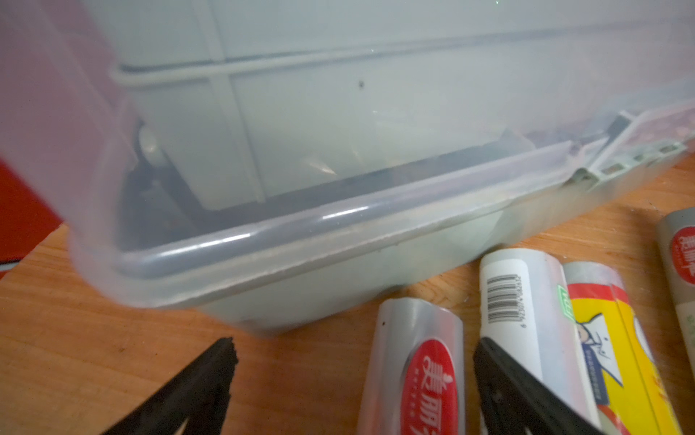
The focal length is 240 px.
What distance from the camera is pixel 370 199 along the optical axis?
74 millimetres

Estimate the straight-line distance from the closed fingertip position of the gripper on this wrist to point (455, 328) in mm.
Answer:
64

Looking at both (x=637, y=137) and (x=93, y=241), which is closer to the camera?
(x=93, y=241)

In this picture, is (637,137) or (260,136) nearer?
(260,136)

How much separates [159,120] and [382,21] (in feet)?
0.199

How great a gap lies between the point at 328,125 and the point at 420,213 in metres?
0.040

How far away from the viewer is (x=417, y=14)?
0.061 m

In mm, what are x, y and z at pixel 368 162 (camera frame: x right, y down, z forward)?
(7, -17, 91)

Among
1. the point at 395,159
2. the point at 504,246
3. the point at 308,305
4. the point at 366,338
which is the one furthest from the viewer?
the point at 504,246

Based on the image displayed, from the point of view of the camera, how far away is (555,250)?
8.40 inches

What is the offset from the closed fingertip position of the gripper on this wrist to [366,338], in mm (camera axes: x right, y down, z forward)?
(10, 29, 66)

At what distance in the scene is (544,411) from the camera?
0.062 meters

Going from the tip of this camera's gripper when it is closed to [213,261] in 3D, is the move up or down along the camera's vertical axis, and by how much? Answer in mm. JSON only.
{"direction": "up", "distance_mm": 38}

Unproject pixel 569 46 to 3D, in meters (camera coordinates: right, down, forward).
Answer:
(0.074, -0.052, 0.082)

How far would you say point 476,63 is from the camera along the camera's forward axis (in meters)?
0.076

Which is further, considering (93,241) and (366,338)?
(366,338)

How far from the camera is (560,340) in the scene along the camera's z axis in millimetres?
124

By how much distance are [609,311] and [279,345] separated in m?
0.199

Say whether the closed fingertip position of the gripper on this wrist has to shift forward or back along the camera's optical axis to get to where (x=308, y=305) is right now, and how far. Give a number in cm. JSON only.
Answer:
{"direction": "forward", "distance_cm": 3.3}

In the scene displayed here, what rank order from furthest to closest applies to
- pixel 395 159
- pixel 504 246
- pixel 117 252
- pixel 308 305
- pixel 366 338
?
pixel 504 246 → pixel 366 338 → pixel 308 305 → pixel 395 159 → pixel 117 252

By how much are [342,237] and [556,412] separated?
6.8cm

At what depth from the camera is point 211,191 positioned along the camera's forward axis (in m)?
0.080

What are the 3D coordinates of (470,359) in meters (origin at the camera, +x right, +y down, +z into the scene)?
(0.078, 0.090, 0.158)

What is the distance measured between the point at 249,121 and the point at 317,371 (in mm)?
141

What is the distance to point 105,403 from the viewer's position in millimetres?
135

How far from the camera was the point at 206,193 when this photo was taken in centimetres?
8.0

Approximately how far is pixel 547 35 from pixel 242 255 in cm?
11.2
